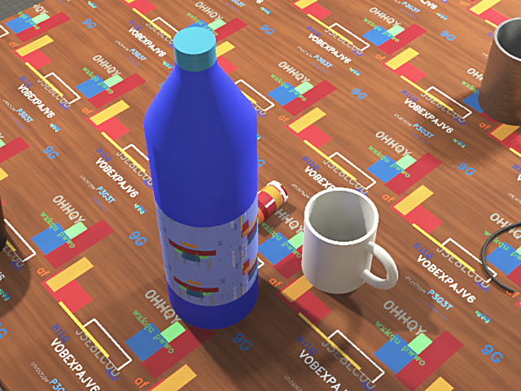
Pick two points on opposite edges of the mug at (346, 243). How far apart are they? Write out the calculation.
Real size ≈ 10.2 cm
Opposite edges: (342, 188), (351, 291)
Apparent size = √((351 - 342)² + (291 - 188)²) = 103 px
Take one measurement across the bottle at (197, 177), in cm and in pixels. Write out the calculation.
Real size ≈ 8.4 cm
Opposite edges: (151, 178), (256, 177)
Apparent size = √((256 - 151)² + (178 - 177)²) = 105 px
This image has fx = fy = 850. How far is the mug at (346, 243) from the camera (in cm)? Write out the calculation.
Depth = focal length × real size / apparent size = 850 × 10.2 / 103 = 84.2 cm
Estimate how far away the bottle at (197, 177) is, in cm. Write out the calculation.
Depth = focal length × real size / apparent size = 850 × 8.4 / 105 = 68.0 cm
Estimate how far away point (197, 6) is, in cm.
112.8
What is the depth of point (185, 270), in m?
0.737
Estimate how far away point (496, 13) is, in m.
1.118
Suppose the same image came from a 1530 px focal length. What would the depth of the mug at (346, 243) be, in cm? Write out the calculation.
Depth = focal length × real size / apparent size = 1530 × 10.2 / 103 = 151.5 cm
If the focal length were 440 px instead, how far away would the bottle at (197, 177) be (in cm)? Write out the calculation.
Depth = focal length × real size / apparent size = 440 × 8.4 / 105 = 35.2 cm
